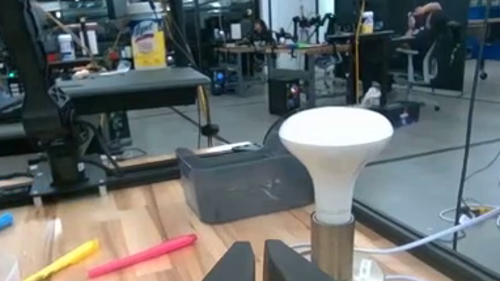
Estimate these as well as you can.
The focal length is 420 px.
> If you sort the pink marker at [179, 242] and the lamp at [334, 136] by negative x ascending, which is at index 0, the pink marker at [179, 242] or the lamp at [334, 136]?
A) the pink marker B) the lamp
B)
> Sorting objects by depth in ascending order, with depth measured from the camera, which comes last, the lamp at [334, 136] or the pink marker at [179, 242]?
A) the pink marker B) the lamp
A)
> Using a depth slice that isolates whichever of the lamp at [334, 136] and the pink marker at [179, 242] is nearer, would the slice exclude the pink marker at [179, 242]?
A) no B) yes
B)
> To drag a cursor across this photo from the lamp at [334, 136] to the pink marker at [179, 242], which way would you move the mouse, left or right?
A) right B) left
B)
